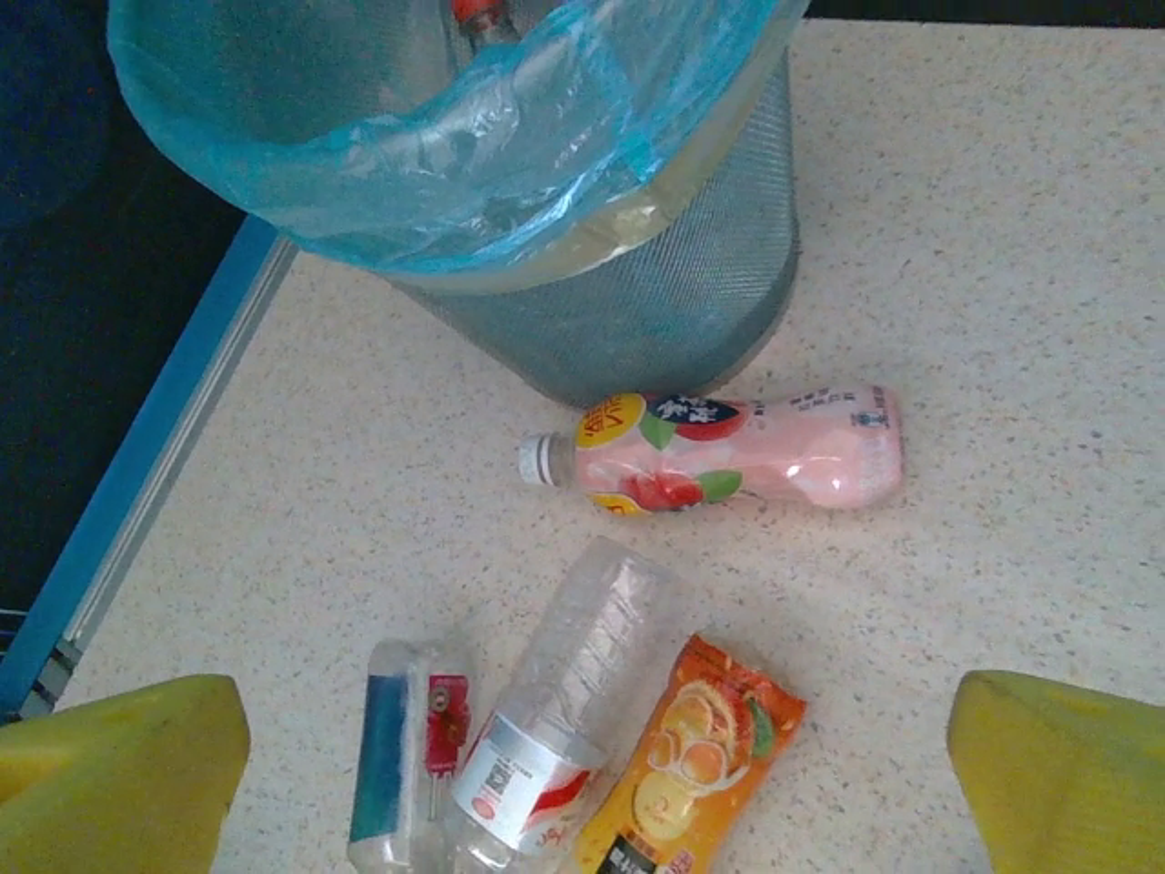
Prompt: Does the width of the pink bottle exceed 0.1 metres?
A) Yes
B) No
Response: B)

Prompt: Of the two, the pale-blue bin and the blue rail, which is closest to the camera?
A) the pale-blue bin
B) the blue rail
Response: A)

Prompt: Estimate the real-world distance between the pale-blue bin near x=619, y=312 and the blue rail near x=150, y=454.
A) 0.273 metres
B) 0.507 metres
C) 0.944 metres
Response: B)

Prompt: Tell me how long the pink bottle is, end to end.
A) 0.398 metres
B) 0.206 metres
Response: B)

